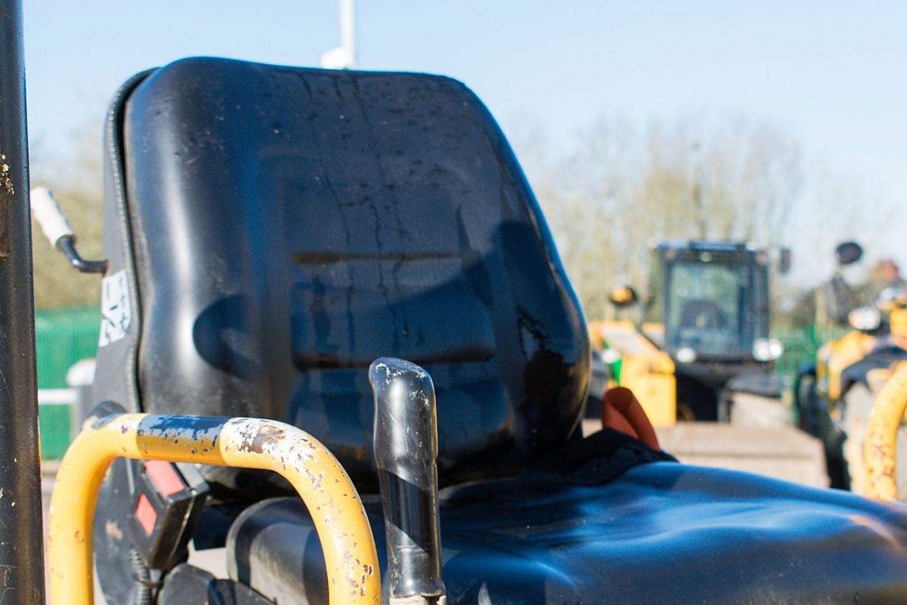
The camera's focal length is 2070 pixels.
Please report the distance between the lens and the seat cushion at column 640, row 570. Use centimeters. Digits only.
137.5

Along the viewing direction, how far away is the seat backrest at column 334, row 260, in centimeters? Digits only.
172.3

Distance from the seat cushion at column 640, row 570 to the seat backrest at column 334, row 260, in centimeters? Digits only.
47.6

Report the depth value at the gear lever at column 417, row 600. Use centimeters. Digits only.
121.3

